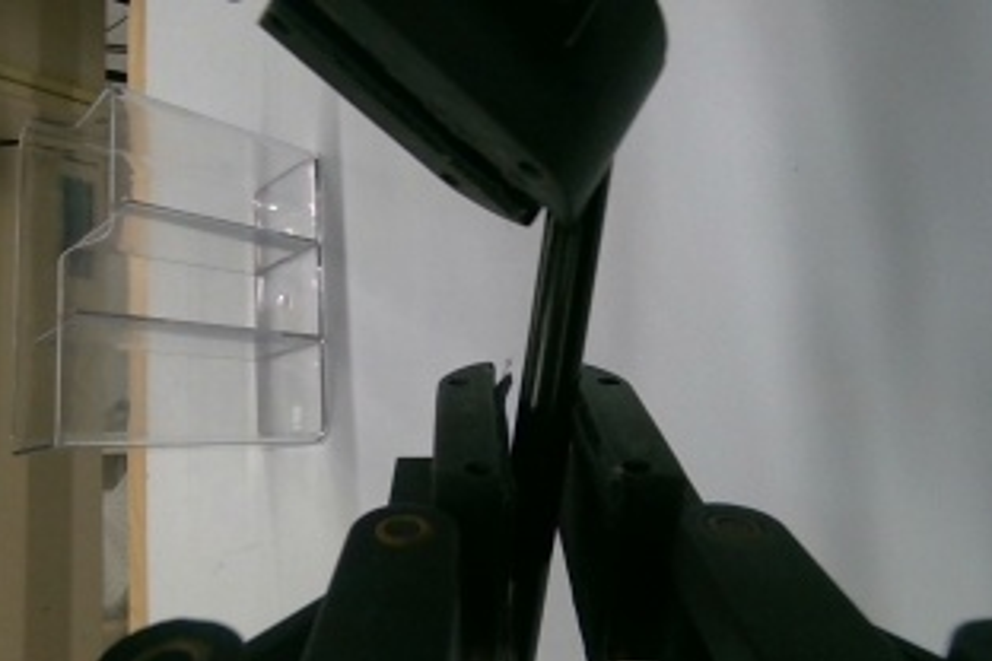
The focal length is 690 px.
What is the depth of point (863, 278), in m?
0.145
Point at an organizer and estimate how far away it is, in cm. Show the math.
Location: (170, 252)
Edges: (163, 102), (170, 442)
Span in the image = sqrt((170 - 163)^2 + (442 - 102)^2) = 340 px
True span ≈ 12.5 cm
Distance = focal length * true span / span in the image = 690 * 12.5 / 340 = 25.4 cm
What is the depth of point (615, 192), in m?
0.191
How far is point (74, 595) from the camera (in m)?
1.320
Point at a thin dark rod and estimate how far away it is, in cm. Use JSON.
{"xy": [561, 319], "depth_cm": 8.0}
